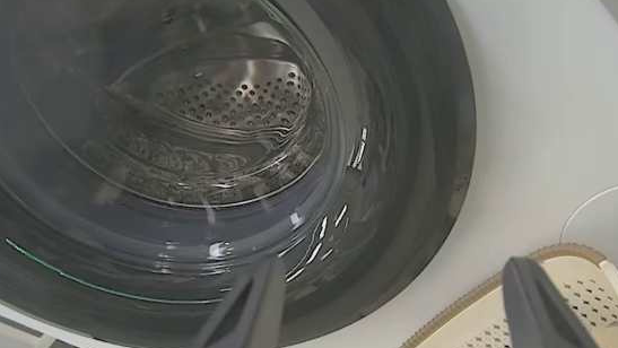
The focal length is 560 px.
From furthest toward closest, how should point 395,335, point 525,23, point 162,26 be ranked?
point 395,335
point 162,26
point 525,23

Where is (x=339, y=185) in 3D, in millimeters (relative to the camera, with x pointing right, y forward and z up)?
(26, 494, -11)

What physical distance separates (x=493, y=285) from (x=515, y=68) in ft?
0.721

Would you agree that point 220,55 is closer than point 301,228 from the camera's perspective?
Yes

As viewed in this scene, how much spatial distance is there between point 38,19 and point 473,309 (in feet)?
1.487

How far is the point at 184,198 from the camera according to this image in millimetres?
554

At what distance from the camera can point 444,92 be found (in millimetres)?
385

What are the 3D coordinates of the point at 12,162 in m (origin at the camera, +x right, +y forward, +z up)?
(-0.248, 0.500, 0.008)

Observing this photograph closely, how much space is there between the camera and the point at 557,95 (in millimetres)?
434

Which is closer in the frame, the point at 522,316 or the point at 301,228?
the point at 522,316

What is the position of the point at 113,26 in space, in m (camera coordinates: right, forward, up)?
(-0.146, 0.449, 0.109)

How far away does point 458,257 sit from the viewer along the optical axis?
1.754 feet

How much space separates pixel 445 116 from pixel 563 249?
0.189m

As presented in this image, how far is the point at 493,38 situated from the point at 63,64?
1.088 feet

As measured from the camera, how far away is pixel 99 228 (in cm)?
54.5

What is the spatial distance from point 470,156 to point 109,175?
1.075 feet

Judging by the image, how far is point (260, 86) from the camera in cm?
48.8

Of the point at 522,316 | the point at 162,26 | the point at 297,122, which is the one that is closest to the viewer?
the point at 522,316

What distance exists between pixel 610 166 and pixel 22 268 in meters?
0.540

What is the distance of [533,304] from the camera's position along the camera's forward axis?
0.087 m

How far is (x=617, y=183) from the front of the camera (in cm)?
48.2

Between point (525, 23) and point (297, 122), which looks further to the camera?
point (297, 122)

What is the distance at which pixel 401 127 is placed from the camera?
1.366ft
